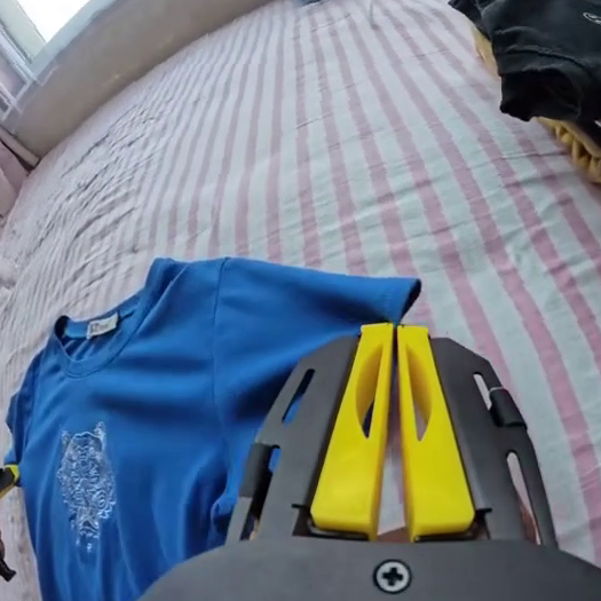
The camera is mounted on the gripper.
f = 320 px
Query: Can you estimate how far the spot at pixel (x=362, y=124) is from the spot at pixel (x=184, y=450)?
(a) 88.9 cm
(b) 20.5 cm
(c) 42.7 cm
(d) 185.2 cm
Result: c
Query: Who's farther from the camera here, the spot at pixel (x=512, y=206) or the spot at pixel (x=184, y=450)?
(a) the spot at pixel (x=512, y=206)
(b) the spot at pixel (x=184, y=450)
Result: b
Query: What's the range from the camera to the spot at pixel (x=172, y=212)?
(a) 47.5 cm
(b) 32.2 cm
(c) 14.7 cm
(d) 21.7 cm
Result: a
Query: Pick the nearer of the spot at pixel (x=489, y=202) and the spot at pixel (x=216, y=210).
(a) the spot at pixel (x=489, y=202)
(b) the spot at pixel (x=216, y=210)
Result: a
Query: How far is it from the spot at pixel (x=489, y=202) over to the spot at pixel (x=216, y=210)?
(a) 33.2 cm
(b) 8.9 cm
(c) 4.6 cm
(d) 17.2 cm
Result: a
